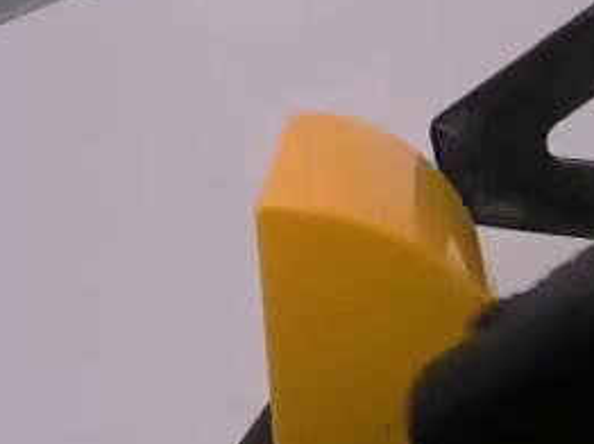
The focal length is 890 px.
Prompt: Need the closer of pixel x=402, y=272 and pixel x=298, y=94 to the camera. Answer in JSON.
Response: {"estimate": "pixel x=402, y=272"}

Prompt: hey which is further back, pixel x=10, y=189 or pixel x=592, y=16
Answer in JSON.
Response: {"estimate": "pixel x=10, y=189"}

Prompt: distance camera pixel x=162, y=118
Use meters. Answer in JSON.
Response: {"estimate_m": 0.367}

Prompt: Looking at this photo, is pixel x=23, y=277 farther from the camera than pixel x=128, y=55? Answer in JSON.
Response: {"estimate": false}

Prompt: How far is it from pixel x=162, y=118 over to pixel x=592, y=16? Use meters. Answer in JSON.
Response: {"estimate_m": 0.276}

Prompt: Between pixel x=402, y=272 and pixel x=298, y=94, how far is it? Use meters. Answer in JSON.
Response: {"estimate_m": 0.303}

